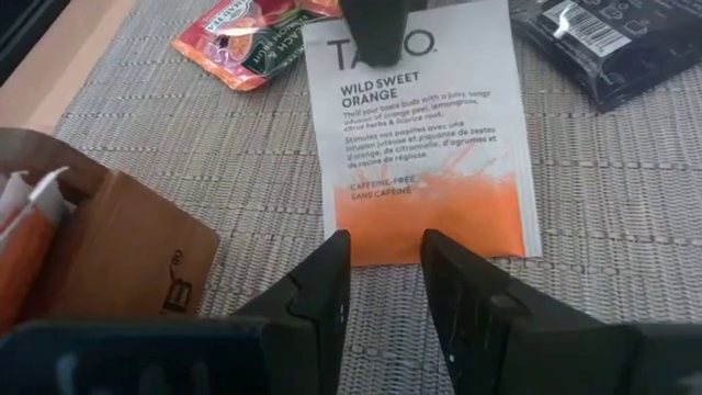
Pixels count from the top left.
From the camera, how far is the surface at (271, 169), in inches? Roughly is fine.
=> 5 in
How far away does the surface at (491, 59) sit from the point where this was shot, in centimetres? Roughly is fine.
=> 11 cm
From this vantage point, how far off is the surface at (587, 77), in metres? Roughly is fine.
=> 0.12 m
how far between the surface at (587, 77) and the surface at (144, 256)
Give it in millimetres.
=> 154 mm
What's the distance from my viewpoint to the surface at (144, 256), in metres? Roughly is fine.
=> 0.10 m
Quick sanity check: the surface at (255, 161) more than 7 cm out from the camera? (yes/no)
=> yes
